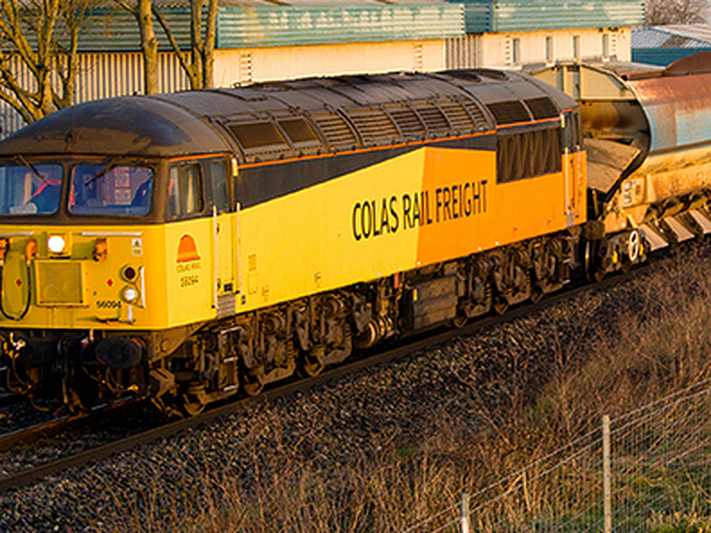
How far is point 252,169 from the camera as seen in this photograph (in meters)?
17.1

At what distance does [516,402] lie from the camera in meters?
16.9

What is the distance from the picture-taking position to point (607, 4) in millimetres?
50853

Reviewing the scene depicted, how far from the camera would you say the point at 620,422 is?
1507cm

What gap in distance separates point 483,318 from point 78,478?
9561mm

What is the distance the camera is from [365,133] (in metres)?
19.1

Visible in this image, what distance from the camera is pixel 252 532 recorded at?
12.1 m

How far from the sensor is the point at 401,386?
61.2ft

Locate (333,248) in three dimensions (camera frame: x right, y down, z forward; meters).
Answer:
(-0.26, -0.22, 18.53)

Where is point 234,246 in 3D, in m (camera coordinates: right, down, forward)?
(-1.29, -0.22, 16.88)

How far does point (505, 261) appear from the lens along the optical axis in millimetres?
23227

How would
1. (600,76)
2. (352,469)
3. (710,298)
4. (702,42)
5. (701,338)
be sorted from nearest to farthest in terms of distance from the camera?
1. (352,469)
2. (701,338)
3. (710,298)
4. (600,76)
5. (702,42)

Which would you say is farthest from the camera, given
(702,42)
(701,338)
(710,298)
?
(702,42)

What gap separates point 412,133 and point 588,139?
6.86 meters

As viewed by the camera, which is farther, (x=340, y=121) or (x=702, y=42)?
(x=702, y=42)

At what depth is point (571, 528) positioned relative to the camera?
40.1 ft

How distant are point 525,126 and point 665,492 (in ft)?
34.5

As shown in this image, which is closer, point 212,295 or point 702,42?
point 212,295

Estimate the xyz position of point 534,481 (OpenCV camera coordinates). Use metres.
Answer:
(1.44, 1.74, 12.38)

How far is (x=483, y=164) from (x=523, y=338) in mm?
2596

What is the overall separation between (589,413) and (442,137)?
6490 millimetres

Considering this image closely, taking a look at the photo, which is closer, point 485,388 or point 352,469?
point 352,469

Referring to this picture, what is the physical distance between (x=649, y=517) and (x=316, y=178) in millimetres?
6879
